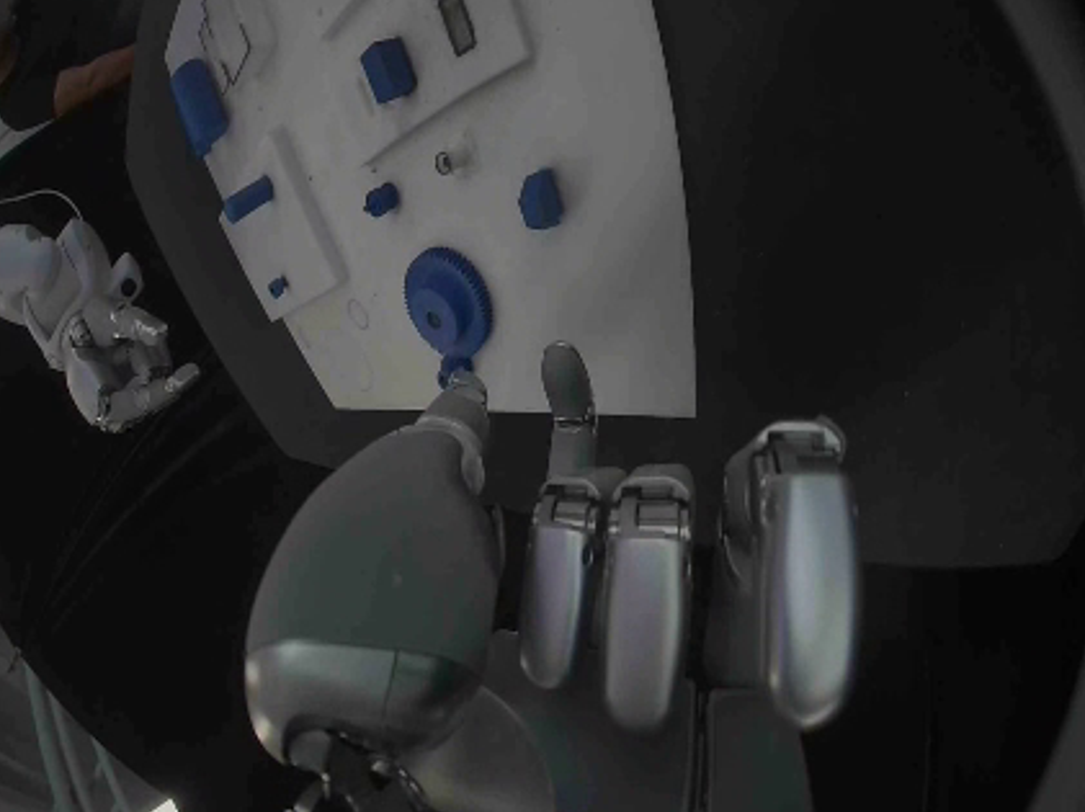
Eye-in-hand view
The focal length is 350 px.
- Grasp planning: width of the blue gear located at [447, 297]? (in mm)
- About 62 mm.
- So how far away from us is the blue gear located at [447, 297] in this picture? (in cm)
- 19.8 cm, roughly.
